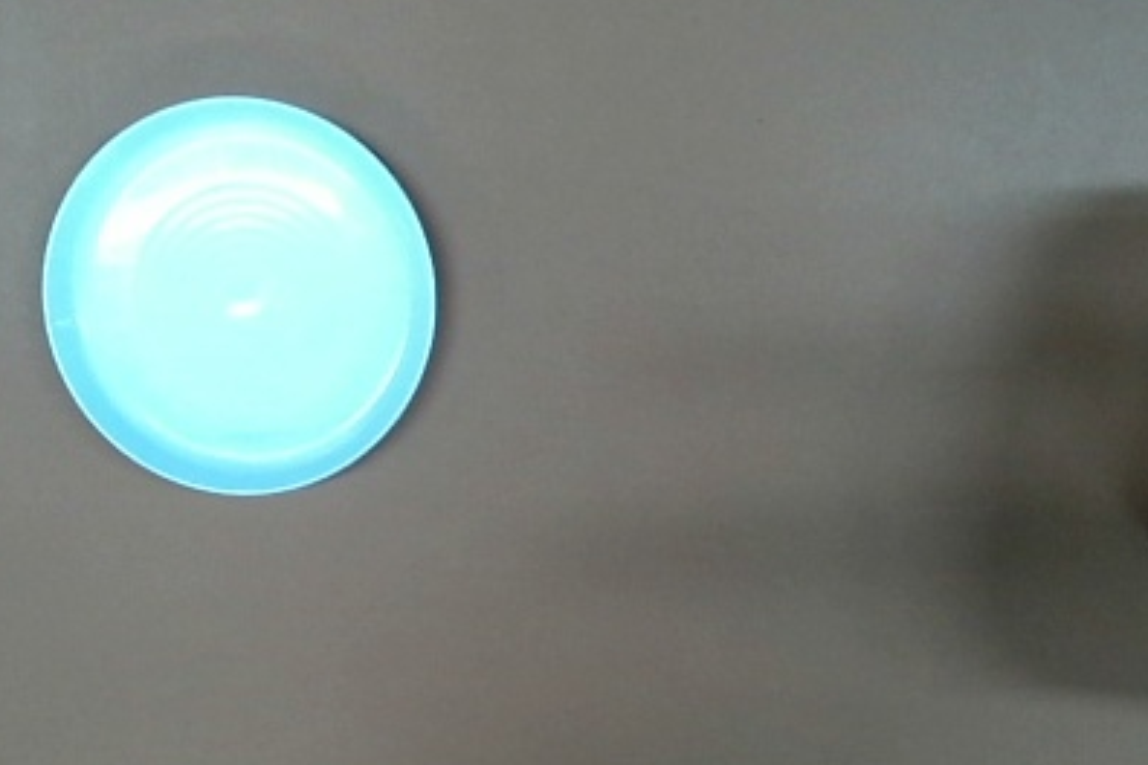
Prompt: Before I do anything, I need to know how wide the blue plate is. (Unit: millimetres)
Response: Approx. 186 millimeters.

Prompt: Find the distance between the blue plate and the camera. (Unit: millimetres)
Response: Approx. 541 millimeters.

